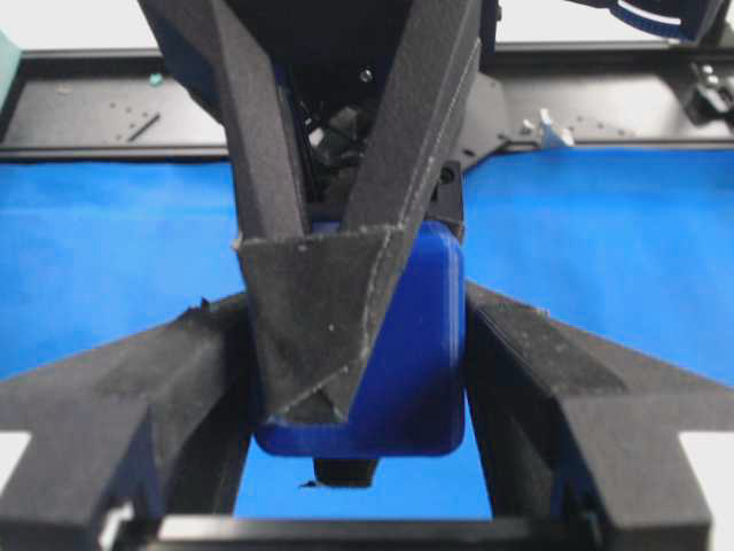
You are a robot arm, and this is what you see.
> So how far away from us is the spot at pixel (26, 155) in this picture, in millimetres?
623 millimetres.
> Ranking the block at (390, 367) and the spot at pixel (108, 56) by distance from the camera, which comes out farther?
The spot at pixel (108, 56).
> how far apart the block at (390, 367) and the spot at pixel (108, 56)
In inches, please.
27.6 inches.
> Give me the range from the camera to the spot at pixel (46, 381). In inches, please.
3.9 inches.
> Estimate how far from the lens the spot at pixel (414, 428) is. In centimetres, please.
12.5 centimetres.
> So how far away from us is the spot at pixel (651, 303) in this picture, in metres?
0.504 metres.
